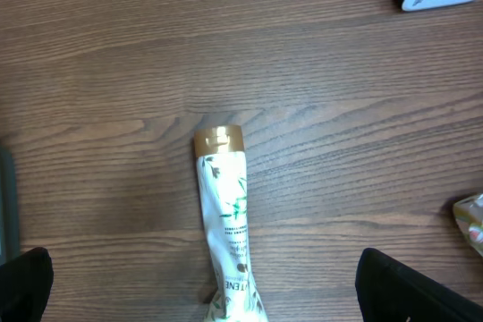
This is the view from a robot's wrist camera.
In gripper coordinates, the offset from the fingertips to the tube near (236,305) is 3.3 centimetres to the right, 15.0 centimetres down and 10.0 centimetres forward.
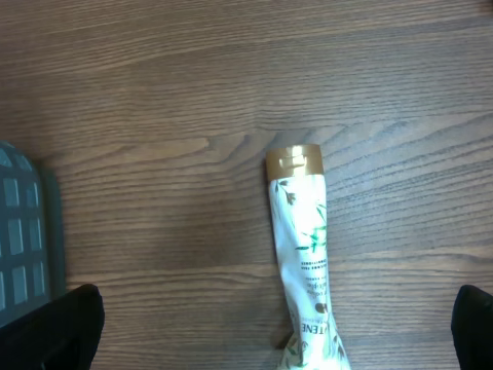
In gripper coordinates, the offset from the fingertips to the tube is 3.3 centimetres to the right, 15.0 centimetres down and 10.0 centimetres forward.
